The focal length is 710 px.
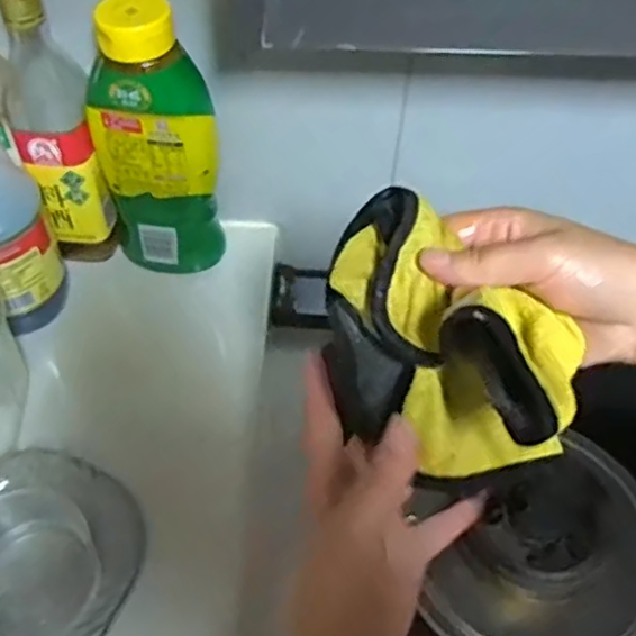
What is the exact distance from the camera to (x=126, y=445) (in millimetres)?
519

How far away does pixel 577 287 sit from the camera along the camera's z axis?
0.33 meters

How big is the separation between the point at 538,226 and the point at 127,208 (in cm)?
35.7

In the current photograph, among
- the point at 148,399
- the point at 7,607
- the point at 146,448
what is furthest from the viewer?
the point at 148,399

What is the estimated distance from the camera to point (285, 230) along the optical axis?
27.54 inches

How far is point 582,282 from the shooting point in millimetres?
332

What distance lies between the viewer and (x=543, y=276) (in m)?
0.33

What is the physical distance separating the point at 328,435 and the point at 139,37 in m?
0.29

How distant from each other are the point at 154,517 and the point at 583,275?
0.31 meters

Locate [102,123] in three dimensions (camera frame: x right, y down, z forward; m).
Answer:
(-0.162, -0.147, 0.519)

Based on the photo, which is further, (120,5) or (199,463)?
(199,463)

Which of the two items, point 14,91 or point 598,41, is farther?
point 14,91

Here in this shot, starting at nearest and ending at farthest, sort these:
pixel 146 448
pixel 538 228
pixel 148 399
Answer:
pixel 538 228
pixel 146 448
pixel 148 399

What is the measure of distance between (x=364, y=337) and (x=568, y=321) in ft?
0.31

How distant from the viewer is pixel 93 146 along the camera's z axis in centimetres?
54.5

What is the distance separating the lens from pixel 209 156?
1.790 ft

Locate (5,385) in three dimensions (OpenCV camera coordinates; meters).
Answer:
(-0.235, 0.051, 0.522)

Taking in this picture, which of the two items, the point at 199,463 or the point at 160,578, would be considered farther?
the point at 199,463

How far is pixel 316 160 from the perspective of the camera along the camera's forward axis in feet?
2.23

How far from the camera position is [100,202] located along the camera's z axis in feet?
1.93

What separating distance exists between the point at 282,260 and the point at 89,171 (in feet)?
0.73

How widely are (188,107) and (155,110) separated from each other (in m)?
0.03

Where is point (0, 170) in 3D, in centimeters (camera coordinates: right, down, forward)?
(-23.4, -10.9, 50.2)
